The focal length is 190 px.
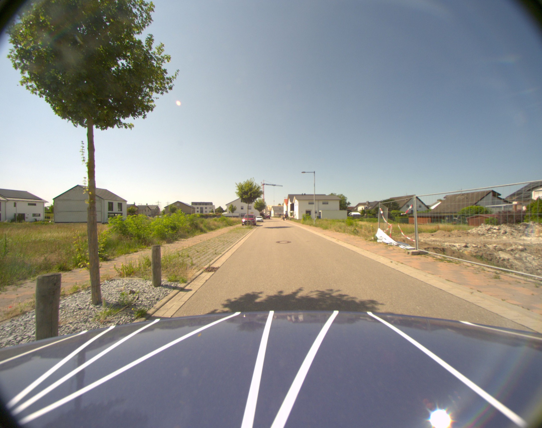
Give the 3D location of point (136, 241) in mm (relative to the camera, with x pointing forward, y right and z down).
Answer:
(8683, -6199, 1147)

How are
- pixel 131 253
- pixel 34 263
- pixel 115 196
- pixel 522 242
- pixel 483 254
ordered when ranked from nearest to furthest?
pixel 34 263 < pixel 131 253 < pixel 483 254 < pixel 522 242 < pixel 115 196

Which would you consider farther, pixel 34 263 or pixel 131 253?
pixel 131 253

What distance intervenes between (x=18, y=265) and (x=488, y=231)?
72.3ft

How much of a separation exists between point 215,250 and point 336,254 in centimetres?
540

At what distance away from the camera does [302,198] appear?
55.5 metres

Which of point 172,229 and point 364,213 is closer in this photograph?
point 172,229

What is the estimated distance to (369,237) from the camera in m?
11.4

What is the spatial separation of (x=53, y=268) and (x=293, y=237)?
1091 centimetres

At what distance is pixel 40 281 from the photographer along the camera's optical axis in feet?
15.2

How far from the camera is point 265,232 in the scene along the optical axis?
17856 mm

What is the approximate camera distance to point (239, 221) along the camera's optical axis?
34.4 m

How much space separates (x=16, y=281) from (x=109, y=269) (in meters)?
1.66

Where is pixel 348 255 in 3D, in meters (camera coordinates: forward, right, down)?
(7.33, 2.93, 1.51)

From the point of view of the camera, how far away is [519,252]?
8.57 meters

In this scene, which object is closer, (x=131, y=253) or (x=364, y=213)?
(x=131, y=253)

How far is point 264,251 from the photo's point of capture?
8653 mm

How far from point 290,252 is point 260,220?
3774 centimetres

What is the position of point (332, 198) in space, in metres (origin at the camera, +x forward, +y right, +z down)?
(54.68, 17.31, -5.06)

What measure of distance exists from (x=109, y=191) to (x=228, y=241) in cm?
6290

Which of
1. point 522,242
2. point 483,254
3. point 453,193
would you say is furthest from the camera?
point 453,193

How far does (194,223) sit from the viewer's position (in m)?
15.7

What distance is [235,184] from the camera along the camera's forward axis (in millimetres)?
22928
